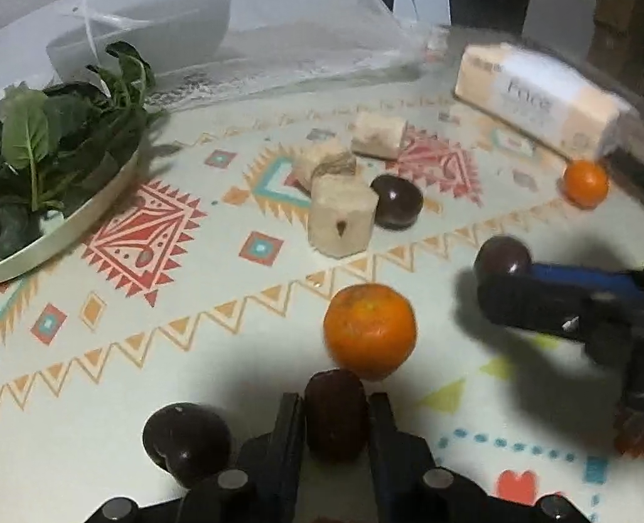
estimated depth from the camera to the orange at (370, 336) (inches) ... 4.7
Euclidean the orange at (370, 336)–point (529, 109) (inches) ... 10.2
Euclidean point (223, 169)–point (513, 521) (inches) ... 8.9
